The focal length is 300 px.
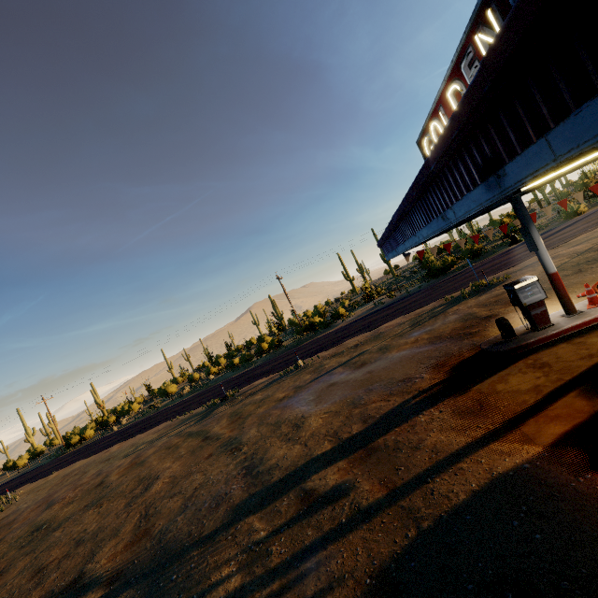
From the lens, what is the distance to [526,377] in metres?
7.21

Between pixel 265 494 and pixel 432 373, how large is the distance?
6.26 m

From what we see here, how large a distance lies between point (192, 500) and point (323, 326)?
80.3 feet

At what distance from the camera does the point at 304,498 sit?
6699mm

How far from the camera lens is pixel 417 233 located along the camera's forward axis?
567 centimetres

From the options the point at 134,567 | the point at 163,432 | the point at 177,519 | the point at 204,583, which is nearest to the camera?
the point at 204,583

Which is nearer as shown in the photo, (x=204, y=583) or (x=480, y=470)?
(x=480, y=470)

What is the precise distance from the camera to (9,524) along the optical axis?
17.5 m

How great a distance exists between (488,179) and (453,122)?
57cm

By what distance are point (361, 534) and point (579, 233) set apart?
73.6 feet

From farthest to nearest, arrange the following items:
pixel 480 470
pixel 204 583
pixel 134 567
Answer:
pixel 134 567 → pixel 204 583 → pixel 480 470

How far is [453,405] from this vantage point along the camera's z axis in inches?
296

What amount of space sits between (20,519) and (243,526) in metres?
20.2

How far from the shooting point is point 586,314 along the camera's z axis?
27.7 feet

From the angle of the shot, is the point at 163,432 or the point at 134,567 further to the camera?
the point at 163,432

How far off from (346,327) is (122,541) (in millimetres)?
21077

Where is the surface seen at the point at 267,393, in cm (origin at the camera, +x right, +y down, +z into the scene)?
(-184, 558, 1758)

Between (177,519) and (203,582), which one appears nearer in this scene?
(203,582)

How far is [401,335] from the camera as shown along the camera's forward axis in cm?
1584

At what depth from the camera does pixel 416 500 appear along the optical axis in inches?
204

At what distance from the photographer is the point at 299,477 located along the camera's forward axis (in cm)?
755

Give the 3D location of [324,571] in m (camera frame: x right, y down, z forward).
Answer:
(0.41, 4.30, 4.72)

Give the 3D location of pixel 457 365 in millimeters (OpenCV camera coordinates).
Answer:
(5094, 2149, 9617)
